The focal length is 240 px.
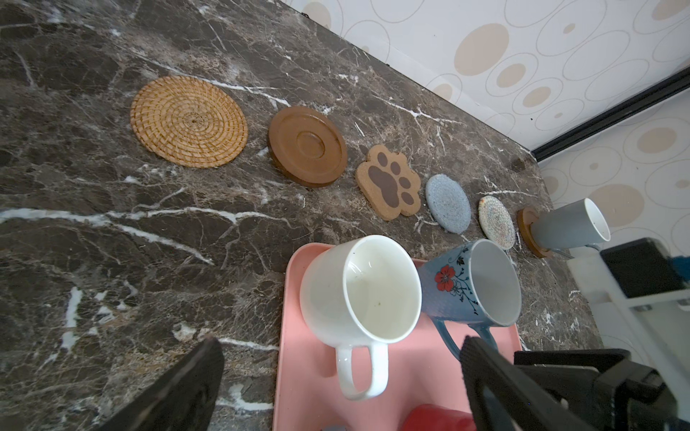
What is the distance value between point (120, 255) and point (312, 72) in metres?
0.333

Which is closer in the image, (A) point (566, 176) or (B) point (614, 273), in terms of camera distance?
(B) point (614, 273)

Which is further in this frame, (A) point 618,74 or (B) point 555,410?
(A) point 618,74

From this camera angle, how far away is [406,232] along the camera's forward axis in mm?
361

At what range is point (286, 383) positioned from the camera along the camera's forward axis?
219mm

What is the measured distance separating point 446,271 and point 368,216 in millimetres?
122

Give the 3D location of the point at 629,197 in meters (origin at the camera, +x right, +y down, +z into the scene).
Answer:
(0.708, -0.043, 0.595)

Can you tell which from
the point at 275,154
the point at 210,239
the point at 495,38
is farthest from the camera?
the point at 495,38

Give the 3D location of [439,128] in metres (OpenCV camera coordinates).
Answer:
(0.205, -0.172, 0.511)

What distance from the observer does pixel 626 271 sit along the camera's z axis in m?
0.155

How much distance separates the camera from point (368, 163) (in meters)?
0.362

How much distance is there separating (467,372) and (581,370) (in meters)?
0.133

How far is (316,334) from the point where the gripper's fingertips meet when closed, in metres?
0.149

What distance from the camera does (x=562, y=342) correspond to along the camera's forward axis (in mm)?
459

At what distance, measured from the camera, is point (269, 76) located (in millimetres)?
336

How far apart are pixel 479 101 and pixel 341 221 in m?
0.556

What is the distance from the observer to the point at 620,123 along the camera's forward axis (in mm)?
635

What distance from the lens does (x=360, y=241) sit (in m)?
0.205

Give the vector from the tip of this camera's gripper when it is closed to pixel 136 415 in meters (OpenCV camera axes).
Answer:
(-0.050, -0.005, -0.034)

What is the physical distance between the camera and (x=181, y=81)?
0.266m

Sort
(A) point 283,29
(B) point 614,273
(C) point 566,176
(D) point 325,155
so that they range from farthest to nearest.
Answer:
(C) point 566,176 → (A) point 283,29 → (D) point 325,155 → (B) point 614,273

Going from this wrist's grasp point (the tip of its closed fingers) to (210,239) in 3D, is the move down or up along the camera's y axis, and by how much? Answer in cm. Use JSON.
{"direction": "up", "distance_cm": 2.9}

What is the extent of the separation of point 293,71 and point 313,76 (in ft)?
0.106

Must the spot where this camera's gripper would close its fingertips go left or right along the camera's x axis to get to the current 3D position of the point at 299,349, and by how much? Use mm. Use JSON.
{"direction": "left", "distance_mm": 40}

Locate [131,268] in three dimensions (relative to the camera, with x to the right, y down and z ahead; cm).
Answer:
(-17.2, 4.0, 19.7)

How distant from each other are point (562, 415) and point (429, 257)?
1.043 ft

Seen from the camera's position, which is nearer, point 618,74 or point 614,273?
point 614,273
